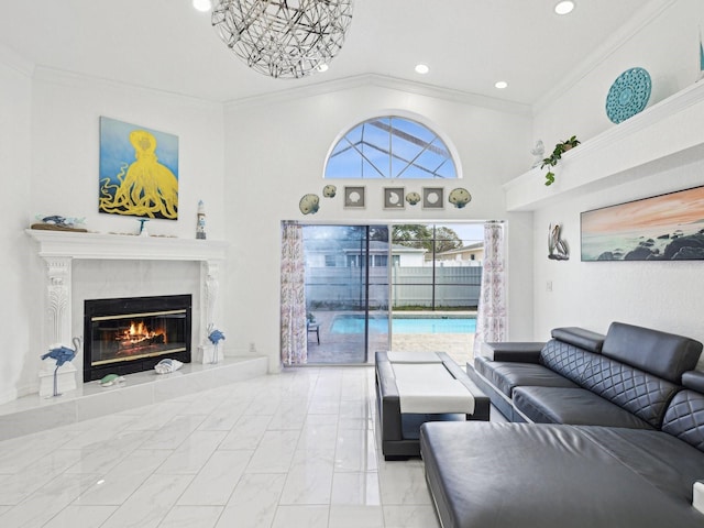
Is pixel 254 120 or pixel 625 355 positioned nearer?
pixel 625 355

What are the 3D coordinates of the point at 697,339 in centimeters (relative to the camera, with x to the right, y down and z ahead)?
(246, 54, 259)

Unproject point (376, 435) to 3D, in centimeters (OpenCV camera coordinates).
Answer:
(21, 145, 310)

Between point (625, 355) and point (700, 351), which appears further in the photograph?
point (625, 355)

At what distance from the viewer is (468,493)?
158 cm

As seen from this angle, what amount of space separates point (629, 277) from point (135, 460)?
4275mm

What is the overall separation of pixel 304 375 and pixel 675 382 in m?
3.76

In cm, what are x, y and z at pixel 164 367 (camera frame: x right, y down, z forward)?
(-213, 118, 415)

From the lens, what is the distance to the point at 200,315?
4.70 m

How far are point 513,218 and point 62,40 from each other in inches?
207

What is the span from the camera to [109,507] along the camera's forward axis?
2.16 meters

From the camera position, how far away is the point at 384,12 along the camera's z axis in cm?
346

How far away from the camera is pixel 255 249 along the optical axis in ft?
16.1

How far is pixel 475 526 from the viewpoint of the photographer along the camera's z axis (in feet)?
4.64

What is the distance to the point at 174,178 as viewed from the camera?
4.45 metres

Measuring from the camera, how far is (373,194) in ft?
16.2

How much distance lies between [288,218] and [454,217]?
2.24 meters

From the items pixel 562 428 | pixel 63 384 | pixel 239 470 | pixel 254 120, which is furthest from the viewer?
pixel 254 120

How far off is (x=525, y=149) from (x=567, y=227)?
140 cm

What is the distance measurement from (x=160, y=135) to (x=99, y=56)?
3.07 feet

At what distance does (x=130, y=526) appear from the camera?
2004 mm

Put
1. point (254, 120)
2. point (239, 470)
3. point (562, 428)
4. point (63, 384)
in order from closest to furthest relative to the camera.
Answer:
point (562, 428)
point (239, 470)
point (63, 384)
point (254, 120)
